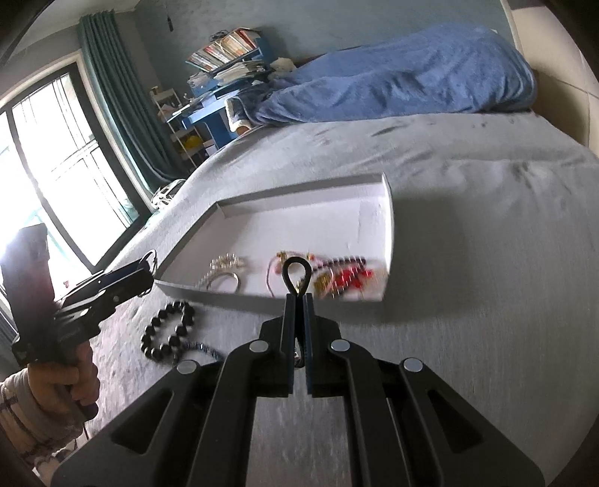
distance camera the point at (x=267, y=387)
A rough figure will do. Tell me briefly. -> 6cm, roughly.
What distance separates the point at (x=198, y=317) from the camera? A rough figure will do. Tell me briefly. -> Approximately 24cm.
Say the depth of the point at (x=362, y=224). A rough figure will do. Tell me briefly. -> Depth: 26cm.
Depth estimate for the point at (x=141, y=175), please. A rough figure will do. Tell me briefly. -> That's 163cm.
